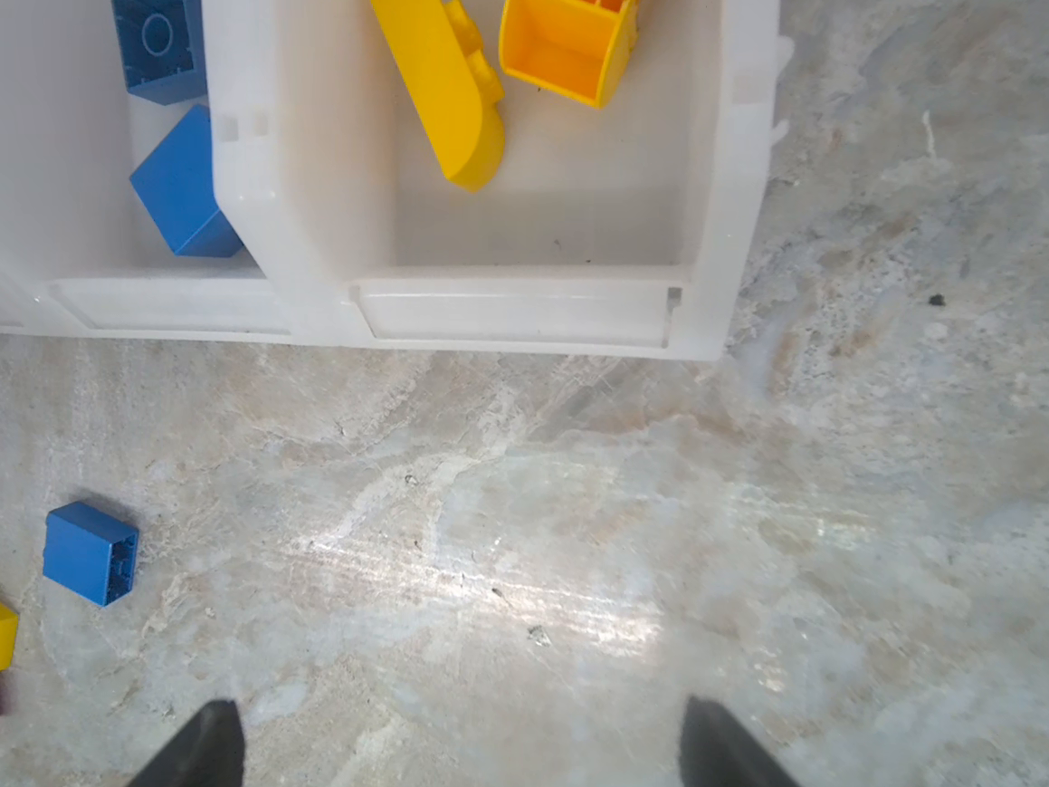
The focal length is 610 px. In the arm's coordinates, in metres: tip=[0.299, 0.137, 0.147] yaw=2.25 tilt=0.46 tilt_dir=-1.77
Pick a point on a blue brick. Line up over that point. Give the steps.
Blue brick: at (172, 177)
Spot straight below the gripper: (567, 488)
Error right in the picture ~ -0.133 m
Error up in the picture ~ 0.104 m
Picture right, in the arm's axes = (cos(yaw), sin(yaw)) = (cos(2.25), sin(2.25)) = (-0.628, 0.778)
Picture up, in the arm's axes = (-sin(yaw), cos(yaw)) = (-0.778, -0.628)
Move = error right * picture right + error up * picture up = -0.133 * (-0.628, 0.778) + 0.104 * (-0.778, -0.628) = (0.003, -0.169) m
Target = tip + move = (0.299, 0.137) + (0.003, -0.169) = (0.302, -0.032) m
Length of the move = sqrt(0.003**2 + (-0.169)**2) = 0.169 m
Already lined up (within 0.02 m)? 0.169 >= 0.02, so no
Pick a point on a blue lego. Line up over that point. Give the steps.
Blue lego: at (93, 543)
Spot straight below the gripper: (567, 488)
Error right in the picture ~ -0.210 m
Error up in the picture ~ -0.036 m
Picture right, in the arm's axes = (cos(yaw), sin(yaw)) = (cos(2.25), sin(2.25)) = (-0.628, 0.778)
Picture up, in the arm's axes = (-sin(yaw), cos(yaw)) = (-0.778, -0.628)
Move = error right * picture right + error up * picture up = -0.210 * (-0.628, 0.778) + (-0.036) * (-0.778, -0.628) = (0.160, -0.141) m
Target = tip + move = (0.299, 0.137) + (0.160, -0.141) = (0.459, -0.004) m
Length of the move = sqrt(0.160**2 + (-0.141)**2) = 0.213 m
Already lined up (within 0.02 m)? 0.213 >= 0.02, so no
